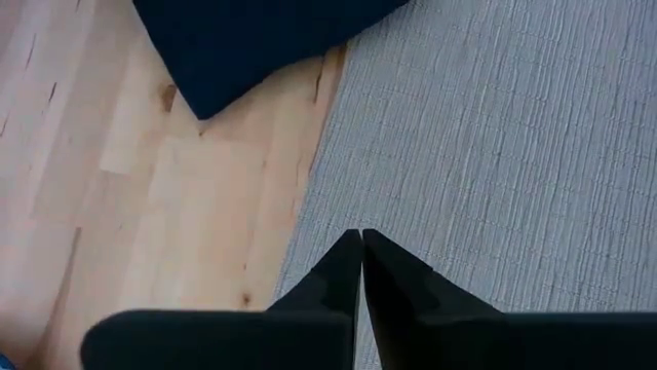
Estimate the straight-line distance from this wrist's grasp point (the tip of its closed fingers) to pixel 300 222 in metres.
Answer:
0.15

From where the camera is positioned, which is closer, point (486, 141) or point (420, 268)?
point (420, 268)

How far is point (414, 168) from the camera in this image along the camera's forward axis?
10.53 inches

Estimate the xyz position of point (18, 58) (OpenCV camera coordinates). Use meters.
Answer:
(-0.267, -0.111, 0.282)

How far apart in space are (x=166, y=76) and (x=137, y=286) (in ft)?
0.56

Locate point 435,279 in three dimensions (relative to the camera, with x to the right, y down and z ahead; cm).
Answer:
(2.2, 1.9, 7.1)

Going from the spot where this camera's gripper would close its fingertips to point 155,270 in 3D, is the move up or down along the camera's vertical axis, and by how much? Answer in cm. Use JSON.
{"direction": "down", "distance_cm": 4.4}

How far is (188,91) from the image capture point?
0.28 metres

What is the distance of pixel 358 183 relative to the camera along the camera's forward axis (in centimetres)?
26.5

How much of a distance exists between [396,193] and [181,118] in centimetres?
18.7

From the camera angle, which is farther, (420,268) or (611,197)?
(611,197)

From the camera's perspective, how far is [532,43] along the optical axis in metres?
0.28

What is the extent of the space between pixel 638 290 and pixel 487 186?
0.447 ft

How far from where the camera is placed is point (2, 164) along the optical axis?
0.27m

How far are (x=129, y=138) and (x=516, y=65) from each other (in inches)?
13.03

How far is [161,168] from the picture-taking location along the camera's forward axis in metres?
0.27

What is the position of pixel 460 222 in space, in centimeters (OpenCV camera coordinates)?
(10.1, 2.7, 26.0)

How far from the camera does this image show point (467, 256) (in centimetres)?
25.6

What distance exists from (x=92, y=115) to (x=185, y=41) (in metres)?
0.10

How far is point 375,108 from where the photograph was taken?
276mm

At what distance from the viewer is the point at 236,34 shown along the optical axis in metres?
0.28

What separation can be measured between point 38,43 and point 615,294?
51.5 centimetres

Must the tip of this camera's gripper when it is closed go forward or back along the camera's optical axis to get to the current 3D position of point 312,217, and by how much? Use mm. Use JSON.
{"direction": "forward", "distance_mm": 150}

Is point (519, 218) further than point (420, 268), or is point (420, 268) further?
point (519, 218)

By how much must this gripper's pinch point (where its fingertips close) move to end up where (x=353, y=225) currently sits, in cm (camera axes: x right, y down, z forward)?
(0.7, 1.0, 15.0)
